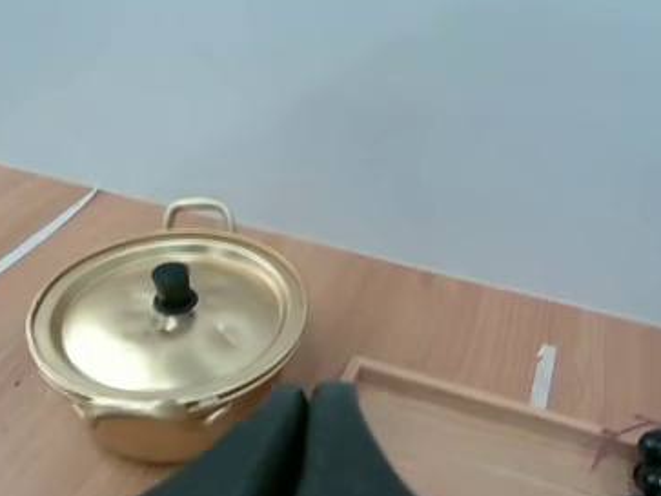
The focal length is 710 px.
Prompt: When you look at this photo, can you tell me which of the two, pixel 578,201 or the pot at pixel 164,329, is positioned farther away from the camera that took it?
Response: pixel 578,201

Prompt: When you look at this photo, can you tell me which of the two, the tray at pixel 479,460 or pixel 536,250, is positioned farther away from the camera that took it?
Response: pixel 536,250

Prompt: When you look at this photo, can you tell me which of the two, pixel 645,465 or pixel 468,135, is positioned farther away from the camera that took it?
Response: pixel 468,135

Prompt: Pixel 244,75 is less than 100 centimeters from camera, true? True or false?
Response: true

